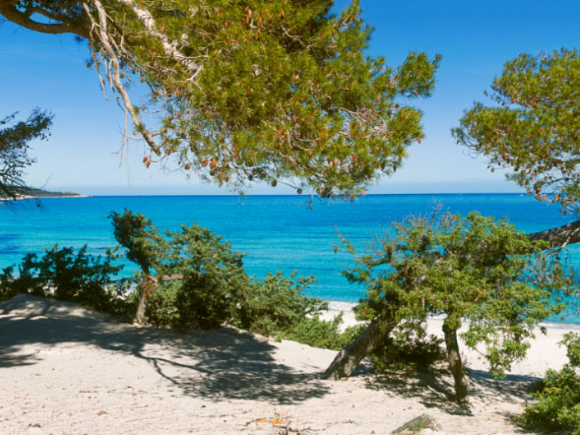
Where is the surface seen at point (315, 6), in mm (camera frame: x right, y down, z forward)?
(203, -1733, 5256)

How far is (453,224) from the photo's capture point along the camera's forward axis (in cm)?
712

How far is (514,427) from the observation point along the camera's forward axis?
6.03 m

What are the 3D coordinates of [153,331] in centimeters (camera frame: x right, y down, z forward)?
(-238, 197, 1094)

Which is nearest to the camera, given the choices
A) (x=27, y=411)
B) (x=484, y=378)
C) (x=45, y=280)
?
(x=27, y=411)

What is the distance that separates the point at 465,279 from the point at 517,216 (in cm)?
6810

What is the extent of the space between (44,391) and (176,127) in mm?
3612

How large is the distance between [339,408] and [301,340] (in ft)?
17.8

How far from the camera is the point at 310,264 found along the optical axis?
34.2 m

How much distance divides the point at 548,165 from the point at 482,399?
119 inches

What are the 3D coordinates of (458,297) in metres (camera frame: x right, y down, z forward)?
(1.69, 0.81, 6.52)

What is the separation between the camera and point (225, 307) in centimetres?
1121

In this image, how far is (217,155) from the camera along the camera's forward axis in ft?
15.3

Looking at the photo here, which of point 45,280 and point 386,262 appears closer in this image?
point 386,262

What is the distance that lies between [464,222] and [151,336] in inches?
227

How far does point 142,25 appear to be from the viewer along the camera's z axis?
498cm

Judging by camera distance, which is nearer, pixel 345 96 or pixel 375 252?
pixel 345 96

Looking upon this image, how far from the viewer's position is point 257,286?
11399 millimetres

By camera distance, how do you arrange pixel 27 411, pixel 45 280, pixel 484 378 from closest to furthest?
pixel 27 411
pixel 484 378
pixel 45 280

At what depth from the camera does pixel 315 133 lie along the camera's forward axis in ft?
14.8

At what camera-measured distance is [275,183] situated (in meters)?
4.93

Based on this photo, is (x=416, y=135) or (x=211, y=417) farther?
(x=211, y=417)

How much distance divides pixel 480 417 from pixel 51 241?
4778 centimetres
